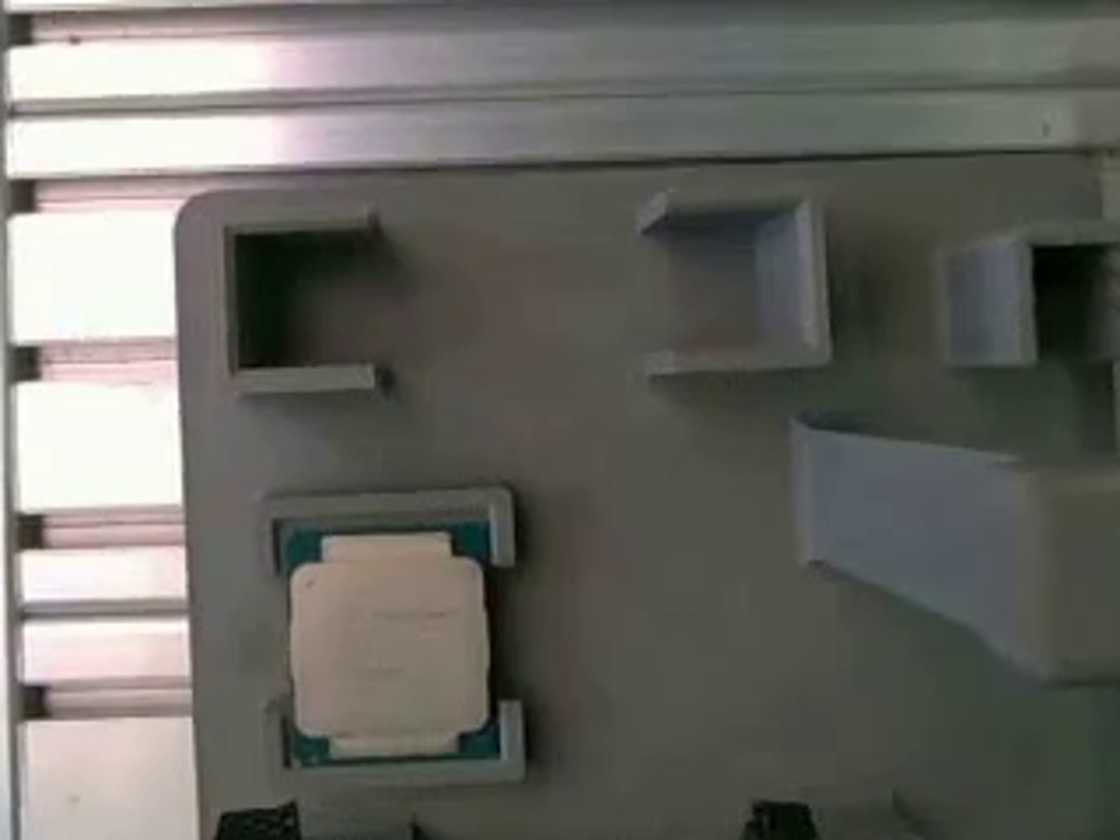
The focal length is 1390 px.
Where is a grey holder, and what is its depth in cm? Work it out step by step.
Position in the image: (1086, 568)
Opposite edges: (997, 651), (1017, 459)
Span in the image = sqrt((1017 - 997)^2 + (651 - 459)^2) = 193 px
Physical span ≈ 2.7 cm
Depth = focal length * physical span / span in the image = 1390 * 2.7 / 193 = 19.4 cm
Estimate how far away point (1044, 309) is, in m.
0.317
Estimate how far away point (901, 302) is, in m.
0.325
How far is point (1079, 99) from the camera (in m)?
0.333
